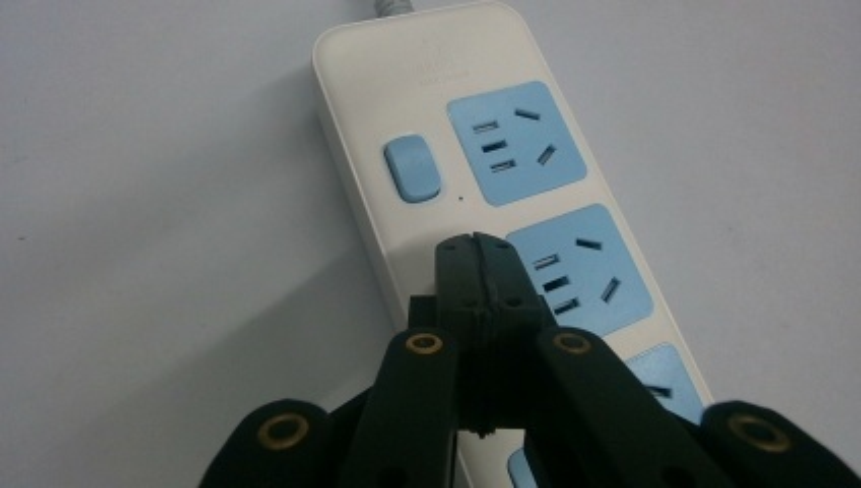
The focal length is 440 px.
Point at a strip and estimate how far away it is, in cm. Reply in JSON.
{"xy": [488, 192], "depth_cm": 12.3}
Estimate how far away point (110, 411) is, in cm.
11.7
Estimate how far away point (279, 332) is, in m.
0.130
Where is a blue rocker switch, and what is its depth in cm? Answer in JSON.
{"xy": [411, 169], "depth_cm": 11.8}
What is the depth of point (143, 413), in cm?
11.8
